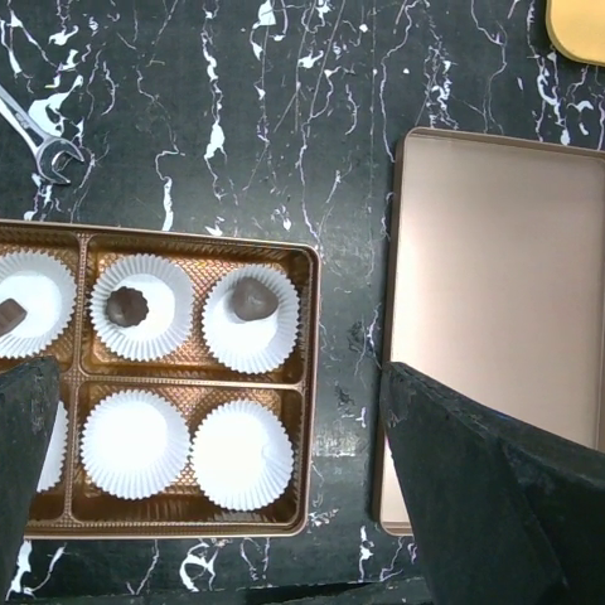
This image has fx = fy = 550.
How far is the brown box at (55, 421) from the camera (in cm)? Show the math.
Physical size ≈ 20.3 cm
Endpoints: (48, 539), (69, 224)
Size in the image = √((69 − 48)² + (539 − 224)²) = 316 px
Distance from the camera = focal length × physical size ÷ size in the image = 550 × 20.3 ÷ 316 = 35.3 cm
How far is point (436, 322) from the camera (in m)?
0.442
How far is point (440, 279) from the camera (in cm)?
44.3
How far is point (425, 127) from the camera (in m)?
0.431
